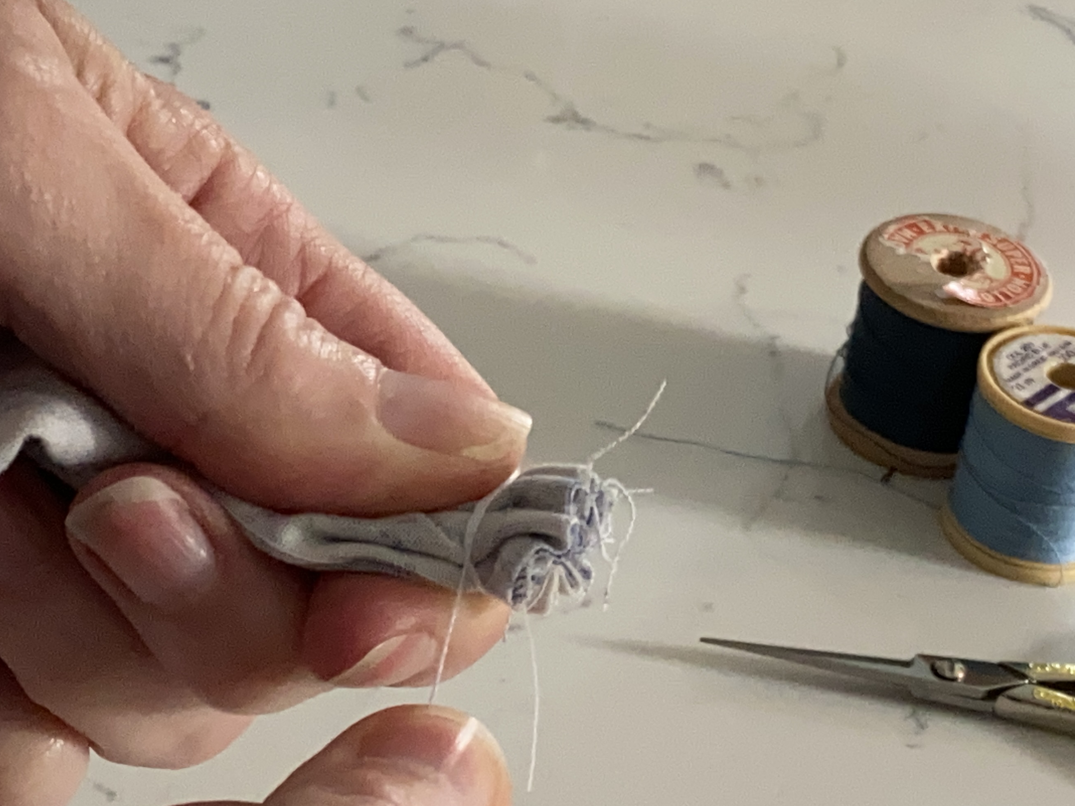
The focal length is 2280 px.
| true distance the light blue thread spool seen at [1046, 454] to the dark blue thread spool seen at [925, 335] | 2.9 centimetres |
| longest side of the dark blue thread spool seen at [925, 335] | 3.9 centimetres |
